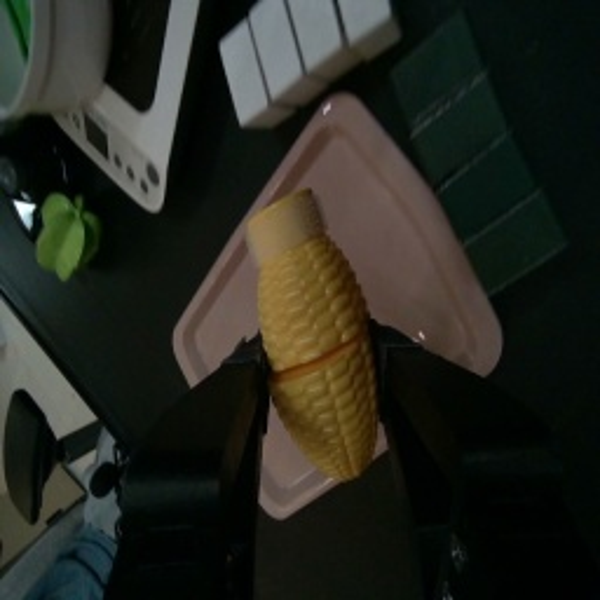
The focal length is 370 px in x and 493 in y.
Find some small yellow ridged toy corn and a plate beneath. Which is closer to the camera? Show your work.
Small yellow ridged toy corn: pixel (312, 315), depth ≈ 11.3 cm
Plate beneath: pixel (416, 277), depth ≈ 21.7 cm
Depths: 11.3 < 21.7
Closer: small yellow ridged toy corn
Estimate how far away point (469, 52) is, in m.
0.15
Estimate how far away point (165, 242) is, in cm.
30.6
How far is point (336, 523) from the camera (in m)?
0.28
